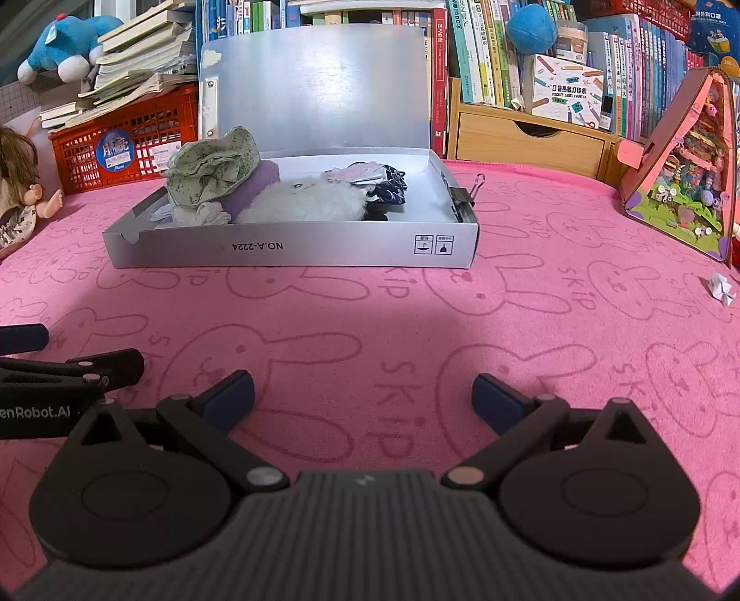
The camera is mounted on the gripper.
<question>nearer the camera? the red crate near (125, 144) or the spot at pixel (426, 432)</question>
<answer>The spot at pixel (426, 432), I think.</answer>
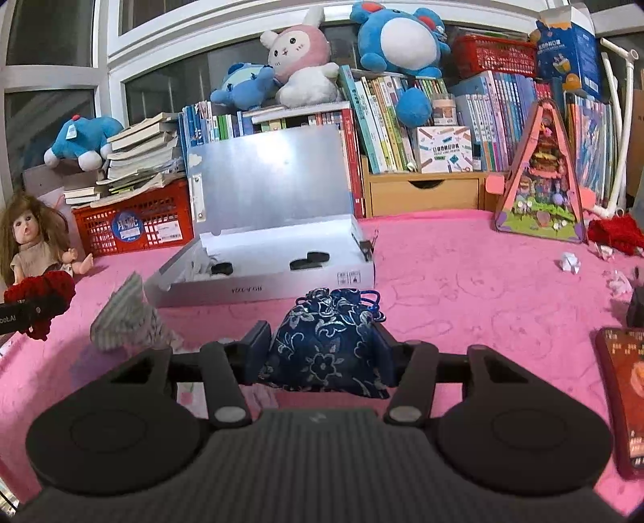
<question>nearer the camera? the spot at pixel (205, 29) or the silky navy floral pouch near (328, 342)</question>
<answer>The silky navy floral pouch near (328, 342), I think.</answer>
